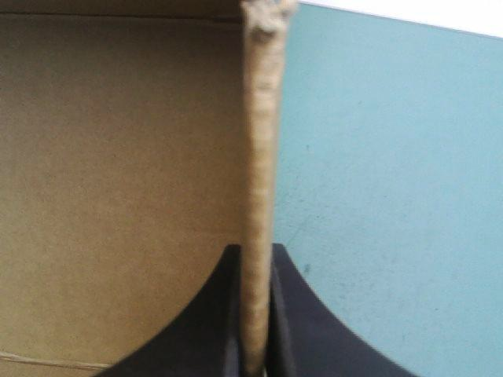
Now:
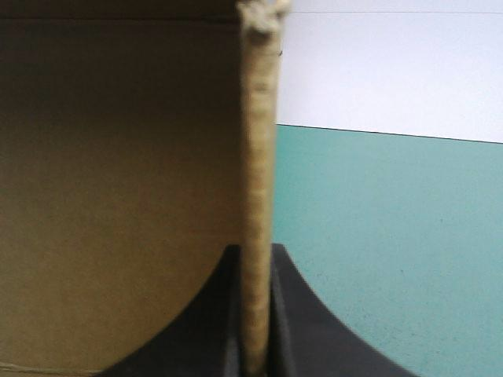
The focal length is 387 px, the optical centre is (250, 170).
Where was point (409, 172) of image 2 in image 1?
[337, 53]
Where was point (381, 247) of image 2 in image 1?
[289, 123]
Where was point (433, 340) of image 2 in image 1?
[312, 205]
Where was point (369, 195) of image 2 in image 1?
[292, 73]
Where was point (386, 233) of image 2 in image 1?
[297, 111]
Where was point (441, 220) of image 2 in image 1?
[353, 102]
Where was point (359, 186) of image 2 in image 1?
[284, 64]
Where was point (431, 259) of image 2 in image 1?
[332, 137]
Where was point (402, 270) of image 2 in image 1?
[302, 145]
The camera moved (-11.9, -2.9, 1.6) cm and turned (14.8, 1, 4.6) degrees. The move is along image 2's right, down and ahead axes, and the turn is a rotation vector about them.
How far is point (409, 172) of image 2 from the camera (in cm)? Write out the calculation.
Same point in image 1: (337, 53)
Lens distortion: small
Without the rotation = (337, 53) rotated by (-14.8, -1, -4.6) degrees = (321, 151)
Disparity in x = 321 − 409 = -88 px
Pixels from centre = 321 − 250 = 71 px
Depth = (focal length × move right − pixels from centre × move ahead) ÷ disparity = (387 × (-11.9) − 71 × 1.6) ÷ (-88) = (-4605.3 − 113.6) ÷ (-88) = -4718.9 ÷ (-88) = 53.6 cm
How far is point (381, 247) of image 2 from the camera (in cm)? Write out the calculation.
Same point in image 1: (289, 123)
Lens distortion: small
Without the rotation = (289, 123) rotated by (-14.8, -1, -4.6) degrees = (282, 221)
Disparity in x = 282 − 381 = -99 px
Pixels from centre = 282 − 250 = 32 px
Depth = (focal length × move right − pixels from centre × move ahead) ÷ disparity = (387 × (-11.9) − 32 × 1.6) ÷ (-99) = (-4605.3 − 51.2) ÷ (-99) = -4656.5 ÷ (-99) = 47.0 cm
